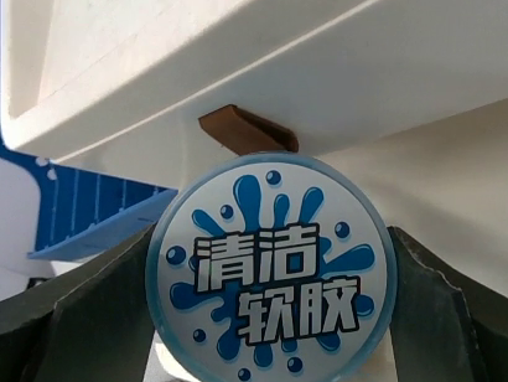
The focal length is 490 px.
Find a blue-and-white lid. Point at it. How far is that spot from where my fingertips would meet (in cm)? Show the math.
Where the fingertips would meet: pixel (277, 236), depth ≈ 14.9 cm
Blue-and-white lid: pixel (270, 267), depth ≈ 11.6 cm
Forward = object depth − fingertip depth = 11.6 − 14.9 = -3.3 cm
Right of the fingertips ≈ 0.0 cm
Down from the fingertips ≈ 0.4 cm
Distance = √(forward² + right² + down²) = √((-3.3)² + 0.0² + 0.4²) = 3.3 cm
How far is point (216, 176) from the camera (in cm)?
11.8
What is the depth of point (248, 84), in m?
0.157
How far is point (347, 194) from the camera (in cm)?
12.0
